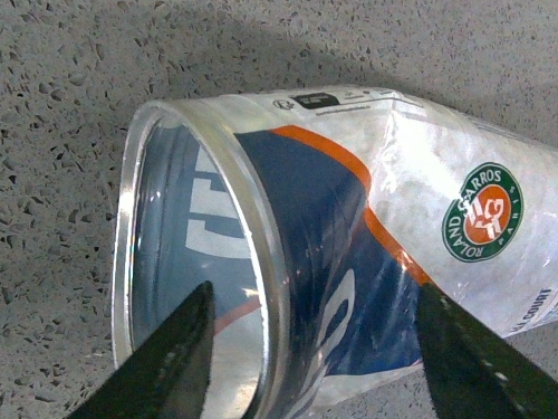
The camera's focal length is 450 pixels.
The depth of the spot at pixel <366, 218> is 4.4 in.
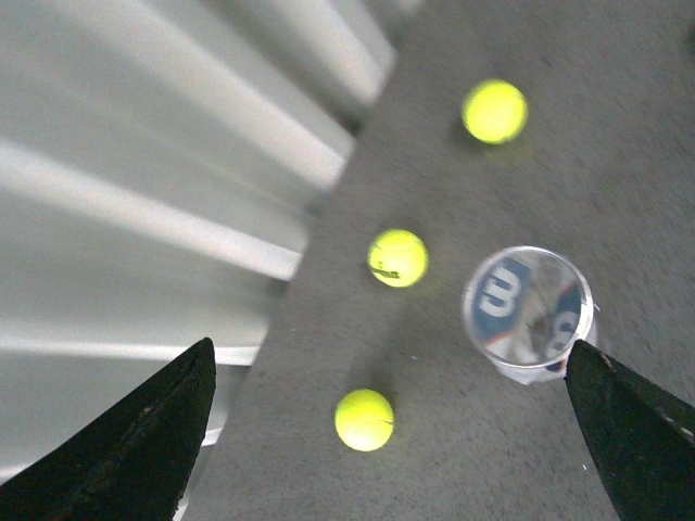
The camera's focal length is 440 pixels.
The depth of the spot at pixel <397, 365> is 21.0 in.
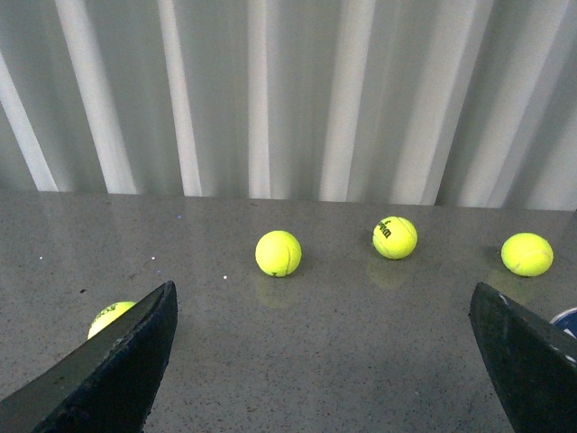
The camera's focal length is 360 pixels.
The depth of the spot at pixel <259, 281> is 20.8 in.
